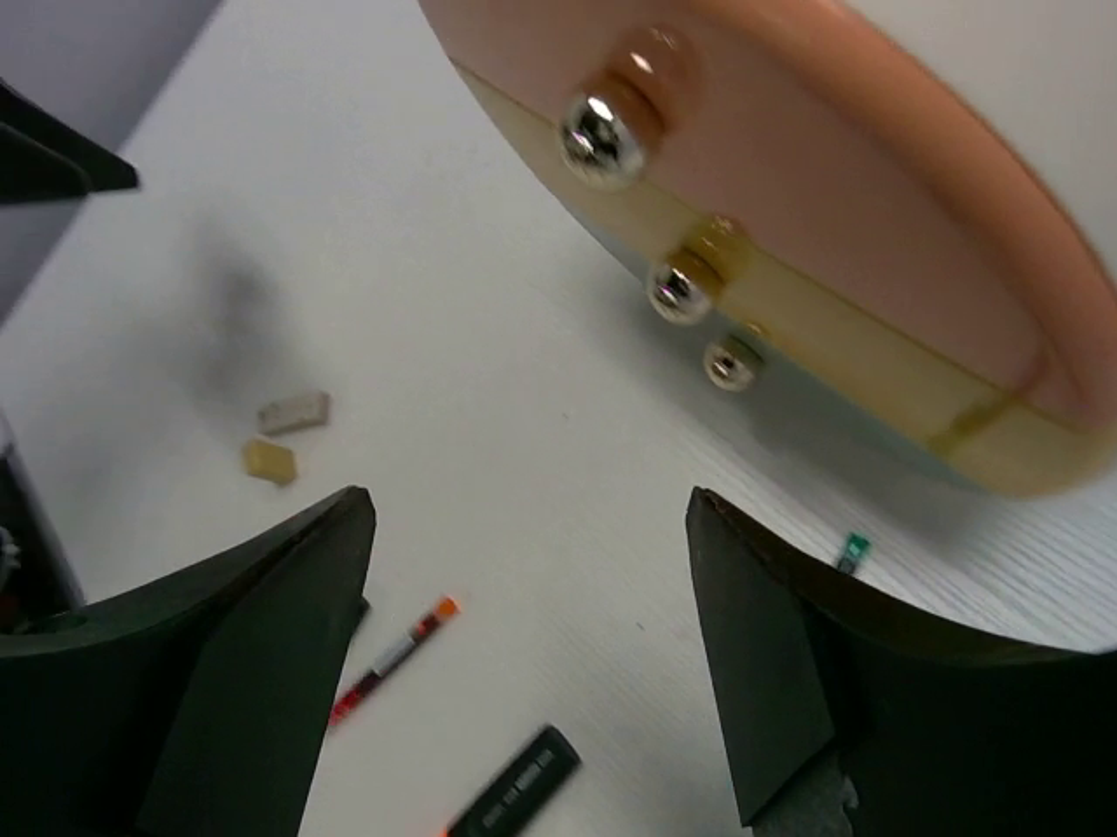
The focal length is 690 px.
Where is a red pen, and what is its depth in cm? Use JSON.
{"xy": [424, 628], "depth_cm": 37.3}
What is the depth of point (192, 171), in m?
0.600
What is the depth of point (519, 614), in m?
0.358
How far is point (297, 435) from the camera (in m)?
0.462
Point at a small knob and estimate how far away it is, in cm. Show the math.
Location: (611, 131)
Opposite edges: (572, 171), (645, 98)
Size in the image = sqrt((645 - 572)^2 + (171 - 98)^2) = 103 px
Real size ≈ 2.1 cm
Depth = focal length * real size / size in the image = 690 * 2.1 / 103 = 14.1 cm
